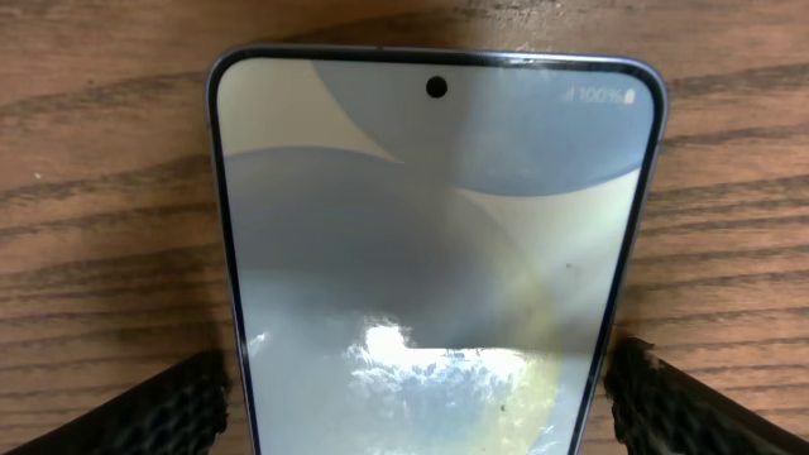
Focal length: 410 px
Input: Is the phone at <434, 172> within a radius of 10 cm around the gripper fingertips? Answer yes or no.
Output: Yes.
